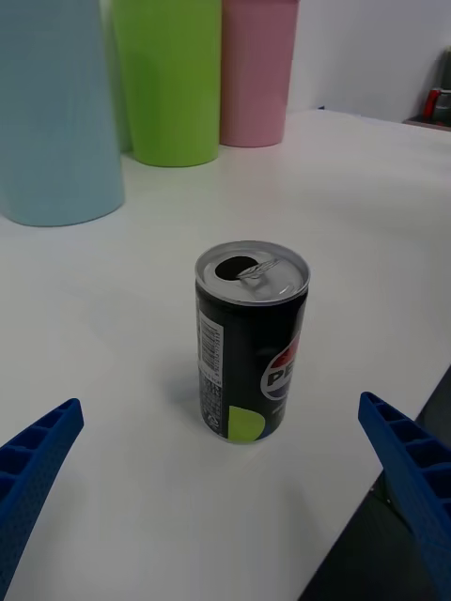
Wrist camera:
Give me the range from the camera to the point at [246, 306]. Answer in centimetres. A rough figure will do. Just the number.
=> 15
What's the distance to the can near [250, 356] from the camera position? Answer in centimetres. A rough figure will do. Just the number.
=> 17
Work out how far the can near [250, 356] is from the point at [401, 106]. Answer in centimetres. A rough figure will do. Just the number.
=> 154
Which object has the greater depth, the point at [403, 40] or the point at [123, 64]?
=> point at [403, 40]
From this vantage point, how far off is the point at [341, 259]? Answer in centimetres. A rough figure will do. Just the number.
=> 38
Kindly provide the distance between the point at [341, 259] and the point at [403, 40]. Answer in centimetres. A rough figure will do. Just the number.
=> 120
